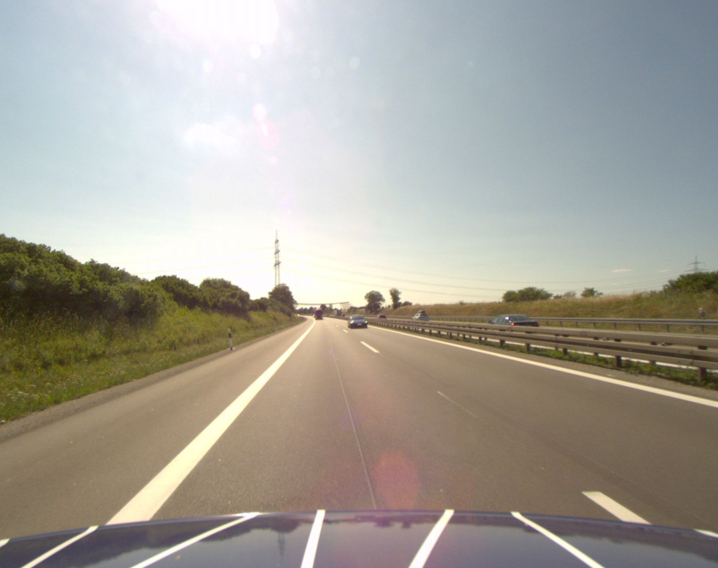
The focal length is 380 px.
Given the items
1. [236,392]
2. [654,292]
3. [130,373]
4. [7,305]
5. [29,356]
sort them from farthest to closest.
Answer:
[654,292] > [130,373] > [7,305] > [29,356] > [236,392]

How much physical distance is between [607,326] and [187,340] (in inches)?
1242

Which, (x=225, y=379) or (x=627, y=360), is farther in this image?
(x=225, y=379)

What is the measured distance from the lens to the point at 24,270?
12.0 m

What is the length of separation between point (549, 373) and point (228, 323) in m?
28.8

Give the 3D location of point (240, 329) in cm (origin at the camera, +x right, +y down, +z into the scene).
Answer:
(-1130, 426, 3428)

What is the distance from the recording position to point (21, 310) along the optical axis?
38.3 feet

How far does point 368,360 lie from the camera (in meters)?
13.6

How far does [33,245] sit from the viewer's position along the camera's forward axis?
13.3 meters

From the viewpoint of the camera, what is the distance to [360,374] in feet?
34.0

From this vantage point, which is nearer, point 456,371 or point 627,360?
point 627,360

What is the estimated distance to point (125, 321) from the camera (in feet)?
55.0

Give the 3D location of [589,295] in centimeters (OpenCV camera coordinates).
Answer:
(2455, 144, 4386)

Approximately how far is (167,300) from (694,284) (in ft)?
130

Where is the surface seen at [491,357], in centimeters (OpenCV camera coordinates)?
(452, 259, 1354)

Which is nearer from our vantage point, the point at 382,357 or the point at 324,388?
the point at 324,388

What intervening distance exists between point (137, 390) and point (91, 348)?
5341mm

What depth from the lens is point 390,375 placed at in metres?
10.1

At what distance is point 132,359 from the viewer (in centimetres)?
1383

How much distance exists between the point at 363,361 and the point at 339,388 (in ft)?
15.9

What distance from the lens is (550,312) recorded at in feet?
141

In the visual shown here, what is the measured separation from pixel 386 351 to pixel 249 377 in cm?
772

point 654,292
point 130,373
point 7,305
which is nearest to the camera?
point 7,305
